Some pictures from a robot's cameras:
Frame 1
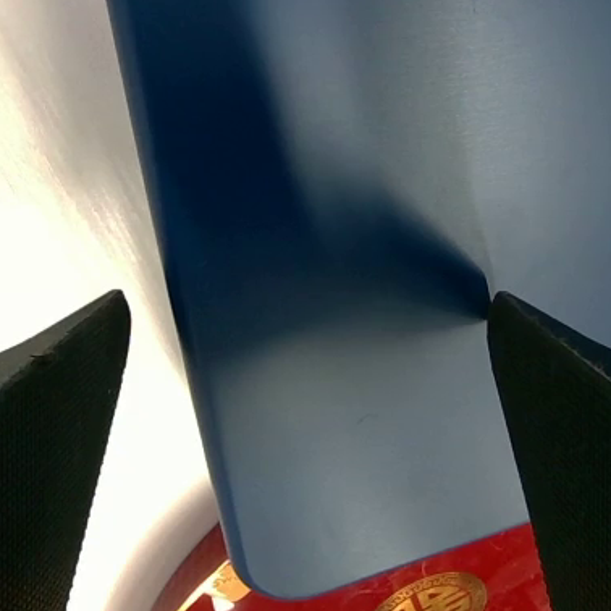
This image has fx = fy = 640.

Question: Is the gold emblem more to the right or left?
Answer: right

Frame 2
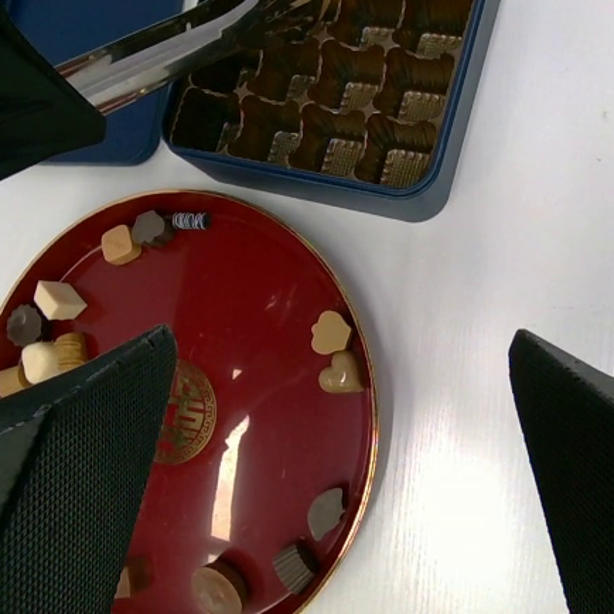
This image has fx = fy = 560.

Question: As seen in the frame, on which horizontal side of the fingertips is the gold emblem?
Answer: left

